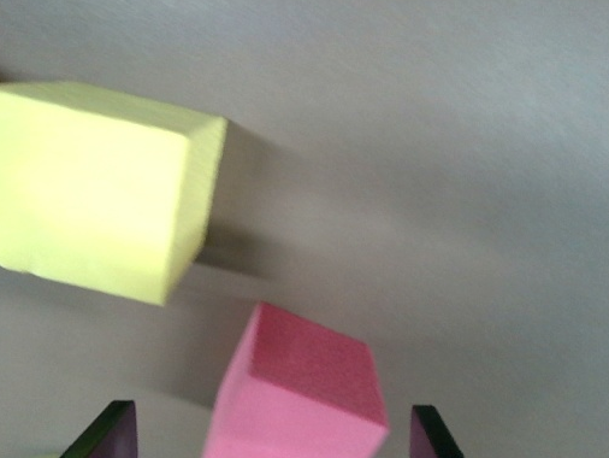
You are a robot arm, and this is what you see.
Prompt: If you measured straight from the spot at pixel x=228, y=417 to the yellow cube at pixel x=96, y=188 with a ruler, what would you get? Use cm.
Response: 9.8 cm

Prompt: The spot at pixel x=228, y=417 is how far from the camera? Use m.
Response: 0.177 m

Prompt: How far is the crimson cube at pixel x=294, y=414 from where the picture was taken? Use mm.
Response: 176 mm

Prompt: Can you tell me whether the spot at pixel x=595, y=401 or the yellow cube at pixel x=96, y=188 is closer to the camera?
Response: the yellow cube at pixel x=96, y=188

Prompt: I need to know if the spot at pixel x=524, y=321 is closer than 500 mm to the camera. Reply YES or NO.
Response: YES

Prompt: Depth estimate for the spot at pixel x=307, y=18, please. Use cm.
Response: 18.5 cm

